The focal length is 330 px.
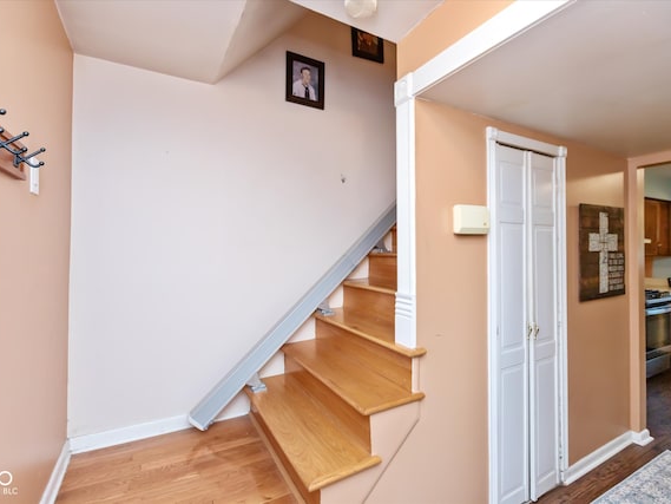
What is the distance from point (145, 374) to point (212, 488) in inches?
32.1

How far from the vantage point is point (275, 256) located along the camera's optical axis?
2.40 m

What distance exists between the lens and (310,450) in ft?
4.88

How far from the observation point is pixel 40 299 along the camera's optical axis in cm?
140

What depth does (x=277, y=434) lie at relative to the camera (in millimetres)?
1624

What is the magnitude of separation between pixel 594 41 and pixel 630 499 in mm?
2499

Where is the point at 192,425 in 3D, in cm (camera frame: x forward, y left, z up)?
(210, 90, -109)

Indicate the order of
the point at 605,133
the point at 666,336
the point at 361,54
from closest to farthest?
the point at 605,133
the point at 361,54
the point at 666,336

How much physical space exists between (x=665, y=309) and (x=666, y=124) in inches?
127

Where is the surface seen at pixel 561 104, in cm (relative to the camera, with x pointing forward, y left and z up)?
(162, -113, 74)

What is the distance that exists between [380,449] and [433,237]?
963 mm

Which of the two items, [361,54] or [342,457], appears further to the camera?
[361,54]

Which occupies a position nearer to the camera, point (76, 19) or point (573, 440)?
point (76, 19)

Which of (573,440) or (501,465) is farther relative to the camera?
(573,440)

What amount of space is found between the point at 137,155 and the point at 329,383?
1735mm

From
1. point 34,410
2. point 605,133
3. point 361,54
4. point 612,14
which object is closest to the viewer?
point 612,14

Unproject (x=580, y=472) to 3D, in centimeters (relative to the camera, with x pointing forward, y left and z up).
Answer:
(218, -164, -148)

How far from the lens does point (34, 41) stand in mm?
1302

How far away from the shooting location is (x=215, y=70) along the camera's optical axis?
2.01m

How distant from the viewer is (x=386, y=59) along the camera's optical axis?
3035 mm

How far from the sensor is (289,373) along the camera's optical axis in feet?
7.75

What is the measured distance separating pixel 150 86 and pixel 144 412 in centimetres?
198

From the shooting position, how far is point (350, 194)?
2750 millimetres
